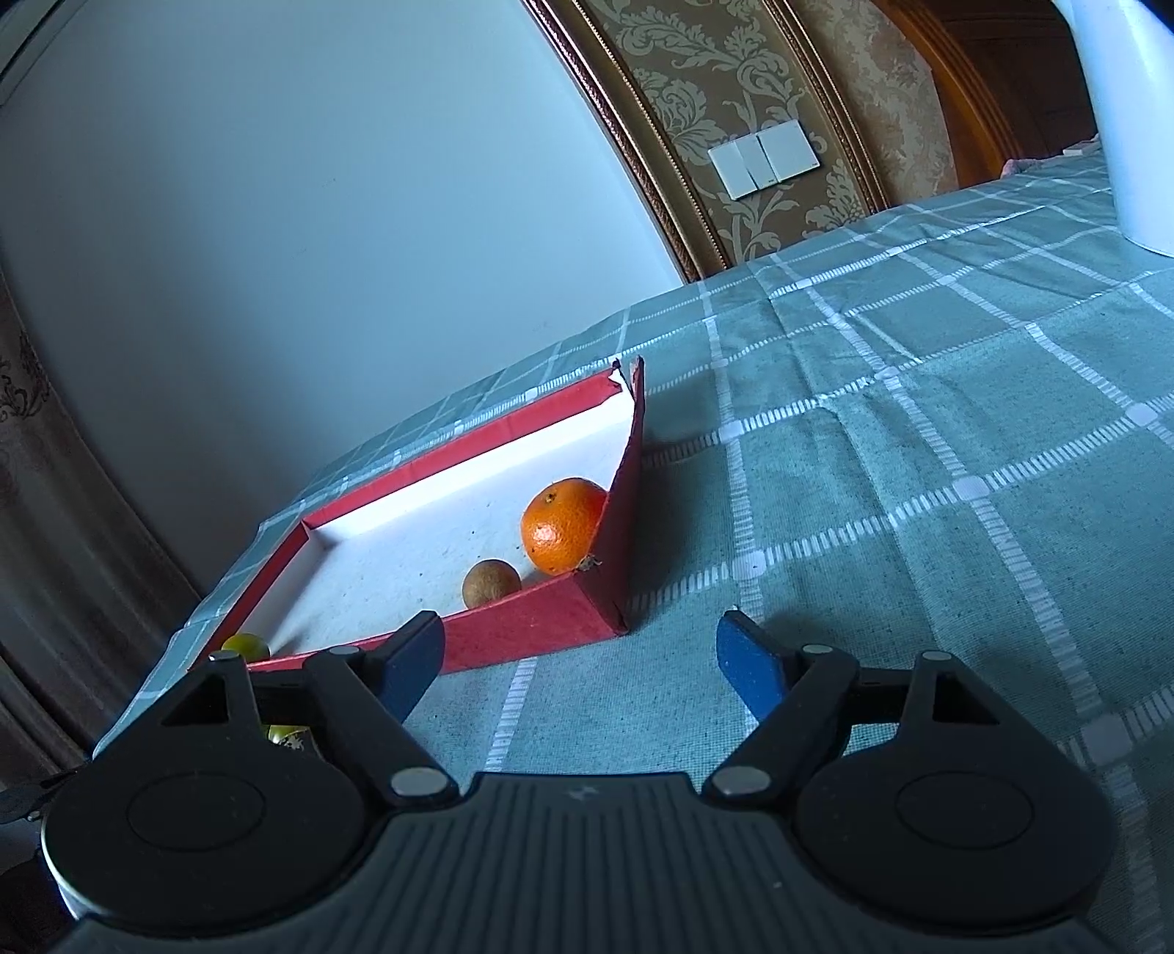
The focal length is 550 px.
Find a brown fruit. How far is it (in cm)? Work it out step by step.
Location: (491, 581)
Edge pixels: (462, 591), (515, 570)
Apparent size = √((515 - 462)² + (591 - 570)²) = 57 px
Physical size ≈ 2.6 cm
Depth = focal length · physical size / apparent size = 550 · 2.6 / 57 = 25.1 cm
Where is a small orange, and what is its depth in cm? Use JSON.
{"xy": [560, 521], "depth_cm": 22.4}
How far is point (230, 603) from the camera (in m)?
0.49
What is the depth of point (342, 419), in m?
0.94
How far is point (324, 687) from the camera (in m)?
0.08
